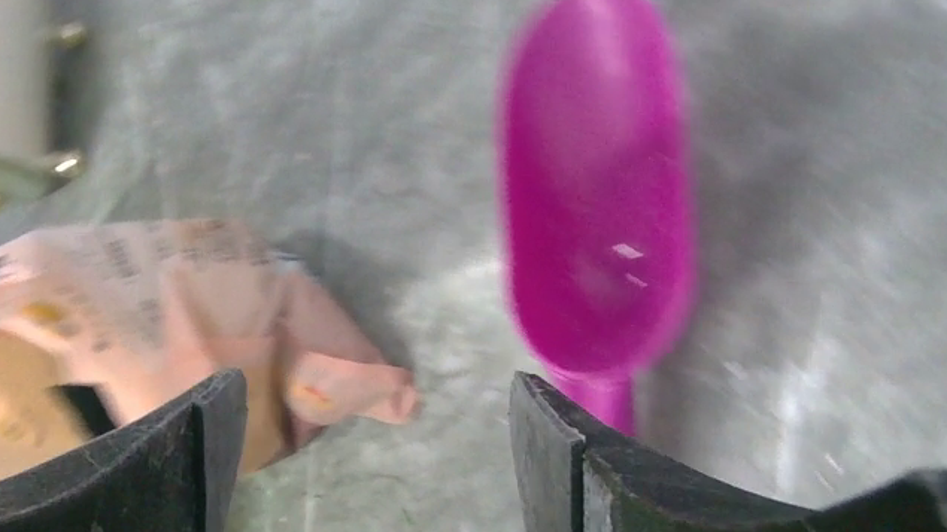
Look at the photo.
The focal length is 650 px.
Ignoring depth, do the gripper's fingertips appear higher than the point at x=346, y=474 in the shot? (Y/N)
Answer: Y
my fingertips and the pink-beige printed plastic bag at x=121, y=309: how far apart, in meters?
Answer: about 0.159 meters
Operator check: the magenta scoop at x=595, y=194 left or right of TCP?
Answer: right
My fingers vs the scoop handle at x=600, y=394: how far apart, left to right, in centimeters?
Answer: right by 6.8 centimeters
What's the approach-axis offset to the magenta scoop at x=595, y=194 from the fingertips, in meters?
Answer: about 0.089 meters
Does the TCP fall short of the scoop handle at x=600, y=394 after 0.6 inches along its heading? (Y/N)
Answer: Y
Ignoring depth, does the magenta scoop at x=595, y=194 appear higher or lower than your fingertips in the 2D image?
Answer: higher
